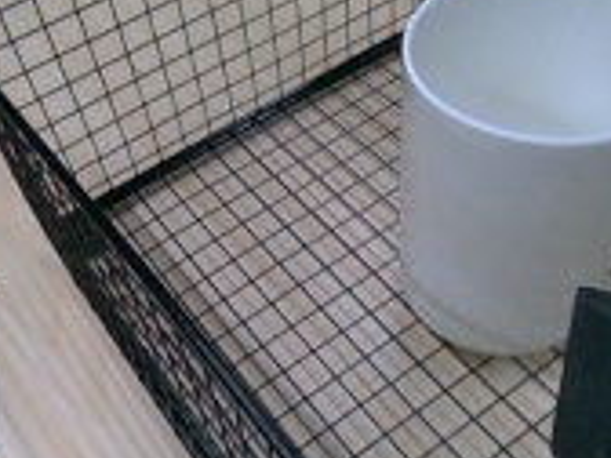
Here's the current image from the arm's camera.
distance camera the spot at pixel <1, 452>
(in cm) 26.3
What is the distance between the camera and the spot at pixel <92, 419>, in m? 0.271
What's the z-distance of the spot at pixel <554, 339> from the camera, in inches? 10.5
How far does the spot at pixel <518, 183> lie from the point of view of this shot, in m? 0.202
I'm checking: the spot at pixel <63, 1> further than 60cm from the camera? No.
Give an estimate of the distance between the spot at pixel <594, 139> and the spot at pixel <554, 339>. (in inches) 3.8
